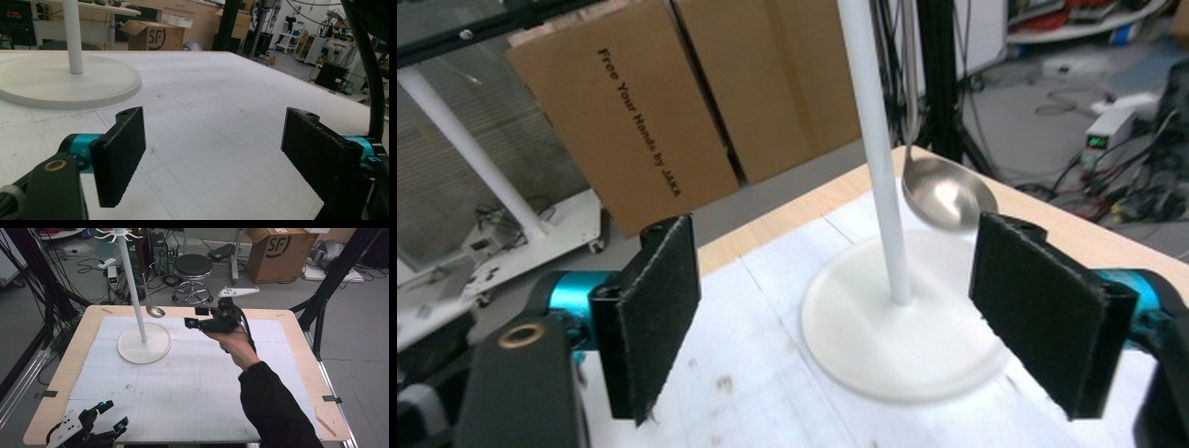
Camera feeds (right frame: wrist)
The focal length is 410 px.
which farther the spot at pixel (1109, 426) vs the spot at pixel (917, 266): The spot at pixel (917, 266).
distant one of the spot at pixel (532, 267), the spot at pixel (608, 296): The spot at pixel (532, 267).
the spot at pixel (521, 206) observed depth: 2.09m.
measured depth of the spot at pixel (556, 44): 1.58m.
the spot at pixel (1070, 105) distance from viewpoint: 1.88m.
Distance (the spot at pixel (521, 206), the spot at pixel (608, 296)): 2.45m.
